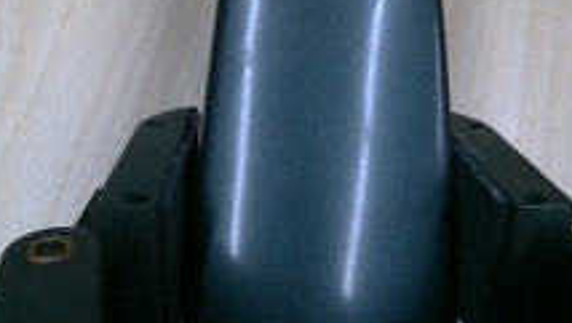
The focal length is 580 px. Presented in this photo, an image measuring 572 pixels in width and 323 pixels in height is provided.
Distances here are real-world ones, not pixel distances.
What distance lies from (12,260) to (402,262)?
0.178 feet

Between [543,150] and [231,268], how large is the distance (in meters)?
0.123

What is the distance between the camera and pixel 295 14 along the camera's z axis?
0.098m

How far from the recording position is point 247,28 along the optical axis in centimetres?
9.8

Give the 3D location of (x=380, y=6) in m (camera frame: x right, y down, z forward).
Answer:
(0.016, -0.026, 0.099)

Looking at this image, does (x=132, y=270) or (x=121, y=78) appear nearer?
(x=132, y=270)

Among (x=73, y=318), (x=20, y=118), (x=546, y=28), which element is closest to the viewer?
(x=73, y=318)

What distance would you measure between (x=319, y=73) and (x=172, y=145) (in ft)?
0.088

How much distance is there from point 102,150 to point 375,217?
0.101 metres

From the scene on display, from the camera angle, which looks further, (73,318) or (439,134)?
(439,134)

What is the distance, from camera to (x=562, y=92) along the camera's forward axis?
0.182 metres

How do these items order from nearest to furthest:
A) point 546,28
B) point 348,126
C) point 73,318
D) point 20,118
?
point 73,318, point 348,126, point 20,118, point 546,28

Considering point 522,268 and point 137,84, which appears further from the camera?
point 137,84

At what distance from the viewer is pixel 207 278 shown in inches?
3.47

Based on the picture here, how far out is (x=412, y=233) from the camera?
90mm

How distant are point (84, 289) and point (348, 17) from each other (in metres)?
0.061

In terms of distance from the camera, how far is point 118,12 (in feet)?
0.597

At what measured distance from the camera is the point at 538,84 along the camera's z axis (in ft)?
0.598

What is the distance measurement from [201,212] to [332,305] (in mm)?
25

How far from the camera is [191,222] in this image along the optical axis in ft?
0.307

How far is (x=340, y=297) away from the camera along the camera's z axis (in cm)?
8.5

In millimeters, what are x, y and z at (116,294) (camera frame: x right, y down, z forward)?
(-23, 18, 78)

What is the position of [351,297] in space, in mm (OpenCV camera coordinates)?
(9, 20, 85)
